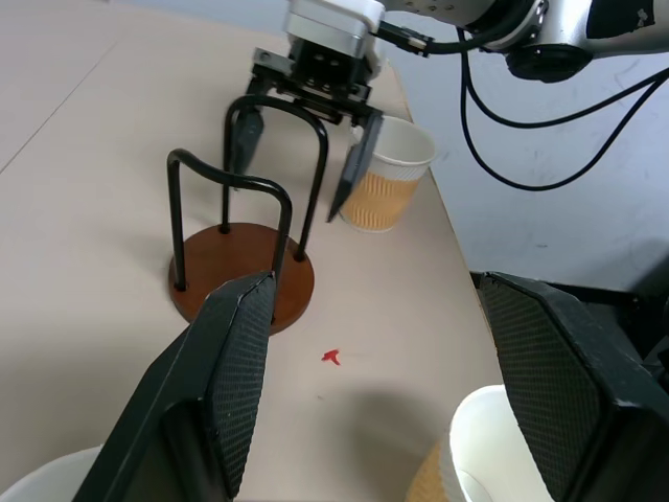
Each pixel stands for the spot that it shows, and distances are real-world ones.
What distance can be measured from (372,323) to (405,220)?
130 mm

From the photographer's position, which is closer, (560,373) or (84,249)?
(560,373)

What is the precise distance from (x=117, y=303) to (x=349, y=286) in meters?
0.166

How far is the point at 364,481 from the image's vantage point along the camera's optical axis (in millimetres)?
231

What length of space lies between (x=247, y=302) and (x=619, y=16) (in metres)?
0.336

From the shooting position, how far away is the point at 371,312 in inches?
12.35

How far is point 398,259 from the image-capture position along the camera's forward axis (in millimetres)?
360

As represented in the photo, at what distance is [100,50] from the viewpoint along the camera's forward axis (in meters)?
0.496

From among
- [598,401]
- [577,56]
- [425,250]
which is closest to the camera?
[598,401]

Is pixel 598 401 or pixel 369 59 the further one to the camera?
pixel 369 59

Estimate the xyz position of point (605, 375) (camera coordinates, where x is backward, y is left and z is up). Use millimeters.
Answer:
(-61, -41, -18)

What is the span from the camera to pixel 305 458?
233 mm

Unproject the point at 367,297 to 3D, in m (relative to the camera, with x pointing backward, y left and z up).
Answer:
(-0.322, -0.025, -0.034)

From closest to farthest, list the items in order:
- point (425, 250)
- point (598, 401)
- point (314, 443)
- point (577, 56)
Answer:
point (598, 401) < point (314, 443) < point (577, 56) < point (425, 250)

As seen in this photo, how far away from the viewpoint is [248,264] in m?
0.308

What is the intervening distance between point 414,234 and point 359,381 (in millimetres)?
163

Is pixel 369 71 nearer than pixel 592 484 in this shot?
No

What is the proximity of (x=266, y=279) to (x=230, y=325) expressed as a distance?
0.025m

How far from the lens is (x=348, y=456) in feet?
0.783

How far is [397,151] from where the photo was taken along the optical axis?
36.6 cm

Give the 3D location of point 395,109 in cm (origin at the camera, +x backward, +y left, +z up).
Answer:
(-54.8, -8.1, 19.4)

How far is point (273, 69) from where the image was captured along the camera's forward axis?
25.9 cm

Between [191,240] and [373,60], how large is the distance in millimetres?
181
